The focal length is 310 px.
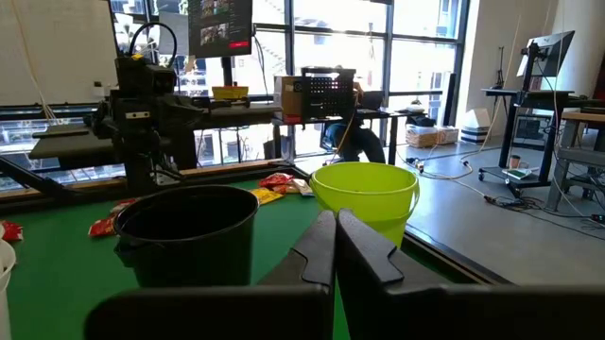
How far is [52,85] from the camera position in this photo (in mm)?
2488

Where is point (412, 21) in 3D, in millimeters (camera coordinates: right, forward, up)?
(1422, 4104, 2003)

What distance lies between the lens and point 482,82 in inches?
176.57

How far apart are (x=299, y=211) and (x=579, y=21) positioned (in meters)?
5.07

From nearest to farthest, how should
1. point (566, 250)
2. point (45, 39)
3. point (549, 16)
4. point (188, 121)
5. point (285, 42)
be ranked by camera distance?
point (188, 121)
point (566, 250)
point (45, 39)
point (285, 42)
point (549, 16)

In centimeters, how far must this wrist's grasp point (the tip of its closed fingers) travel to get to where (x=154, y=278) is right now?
25.0

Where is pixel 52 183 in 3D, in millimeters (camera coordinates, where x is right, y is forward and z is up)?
(-514, 612, -28)

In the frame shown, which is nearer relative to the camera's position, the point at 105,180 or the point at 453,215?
the point at 105,180

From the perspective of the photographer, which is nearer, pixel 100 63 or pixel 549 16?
pixel 100 63

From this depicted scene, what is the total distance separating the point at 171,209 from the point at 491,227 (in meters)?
2.55

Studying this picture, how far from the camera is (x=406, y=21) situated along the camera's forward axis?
406.0cm

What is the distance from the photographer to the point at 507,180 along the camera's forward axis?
120.46 inches

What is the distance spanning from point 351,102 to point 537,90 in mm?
2026

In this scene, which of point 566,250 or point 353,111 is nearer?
point 566,250

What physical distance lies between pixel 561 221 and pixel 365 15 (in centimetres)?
297.1

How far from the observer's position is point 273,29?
3.30 m

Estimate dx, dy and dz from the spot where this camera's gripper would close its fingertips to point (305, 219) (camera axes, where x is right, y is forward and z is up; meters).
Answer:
(-0.013, 0.447, -0.072)

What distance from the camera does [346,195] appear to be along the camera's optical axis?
36.6cm

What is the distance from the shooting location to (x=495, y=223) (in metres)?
2.39

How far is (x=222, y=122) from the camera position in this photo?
1115 millimetres

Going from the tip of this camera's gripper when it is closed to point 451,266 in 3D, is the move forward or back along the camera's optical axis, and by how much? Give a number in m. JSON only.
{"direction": "forward", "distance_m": 0.283}

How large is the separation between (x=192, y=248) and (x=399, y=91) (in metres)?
4.41

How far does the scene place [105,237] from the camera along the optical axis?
0.49 meters

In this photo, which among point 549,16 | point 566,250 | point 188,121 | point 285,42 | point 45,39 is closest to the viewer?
point 188,121

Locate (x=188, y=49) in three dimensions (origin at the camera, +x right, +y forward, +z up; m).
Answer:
(-0.569, 1.465, 0.578)

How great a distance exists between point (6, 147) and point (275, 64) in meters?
2.50

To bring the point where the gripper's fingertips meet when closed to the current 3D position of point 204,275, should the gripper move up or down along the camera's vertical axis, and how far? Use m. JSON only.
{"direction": "down", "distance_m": 0.084}
